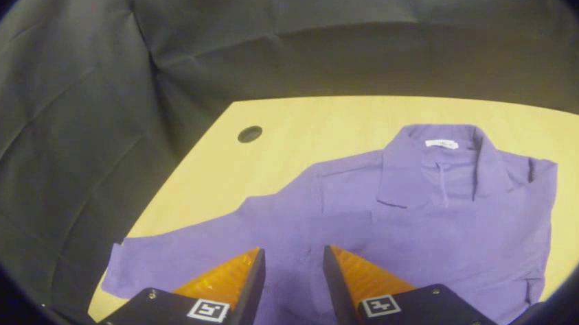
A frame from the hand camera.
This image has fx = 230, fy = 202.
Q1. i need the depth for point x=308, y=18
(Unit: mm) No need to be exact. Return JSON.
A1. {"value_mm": 340}

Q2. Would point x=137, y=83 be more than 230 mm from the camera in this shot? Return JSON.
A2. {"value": true}

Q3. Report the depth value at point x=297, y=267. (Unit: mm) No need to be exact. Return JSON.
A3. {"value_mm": 218}

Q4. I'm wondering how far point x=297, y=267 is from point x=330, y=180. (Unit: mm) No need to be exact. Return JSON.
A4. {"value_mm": 136}

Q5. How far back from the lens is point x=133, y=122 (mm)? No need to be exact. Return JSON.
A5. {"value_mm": 617}

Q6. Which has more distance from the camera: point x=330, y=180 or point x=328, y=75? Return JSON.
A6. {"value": "point x=328, y=75"}

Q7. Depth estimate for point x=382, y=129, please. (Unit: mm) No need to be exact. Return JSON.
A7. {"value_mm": 349}

